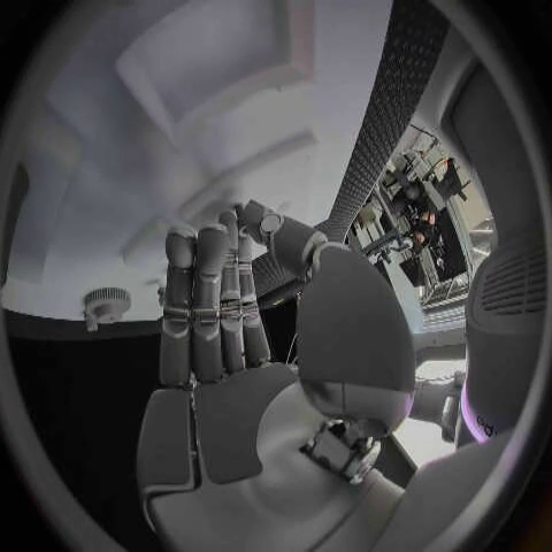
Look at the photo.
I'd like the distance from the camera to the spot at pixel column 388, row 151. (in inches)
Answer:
5.6in.
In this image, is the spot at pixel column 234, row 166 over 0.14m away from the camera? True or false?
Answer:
False.
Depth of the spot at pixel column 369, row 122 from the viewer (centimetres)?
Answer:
9.7cm.
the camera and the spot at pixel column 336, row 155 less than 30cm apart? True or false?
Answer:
True.
